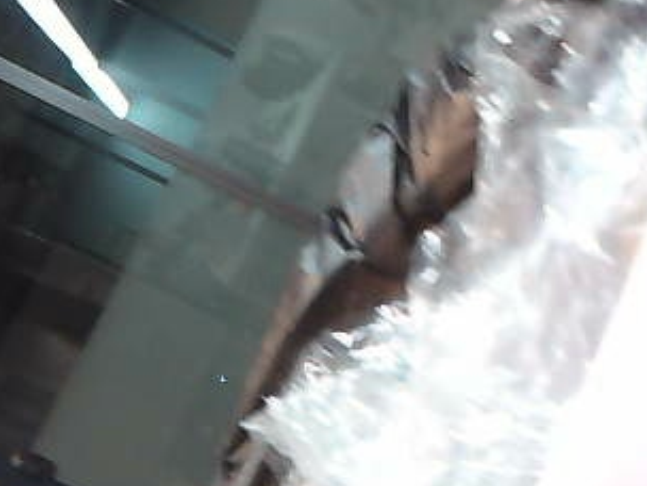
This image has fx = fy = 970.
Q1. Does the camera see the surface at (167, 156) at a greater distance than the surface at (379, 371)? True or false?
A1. true

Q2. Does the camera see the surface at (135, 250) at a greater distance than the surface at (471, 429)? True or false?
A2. true

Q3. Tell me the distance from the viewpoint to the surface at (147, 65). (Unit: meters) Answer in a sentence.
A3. The estimated depth of the surface at (147, 65) from the camera is 2.90 metres.

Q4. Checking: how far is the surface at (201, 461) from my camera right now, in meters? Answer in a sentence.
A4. Looking through the camera, the surface at (201, 461) is about 2.85 metres away.

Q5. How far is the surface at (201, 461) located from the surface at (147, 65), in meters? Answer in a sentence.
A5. A string stretched from the surface at (201, 461) to the surface at (147, 65) would measure 1.18 metres.

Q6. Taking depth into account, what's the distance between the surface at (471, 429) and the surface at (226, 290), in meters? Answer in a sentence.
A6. In the real scene, the surface at (471, 429) and the surface at (226, 290) are separated by 2.70 metres, point to point.

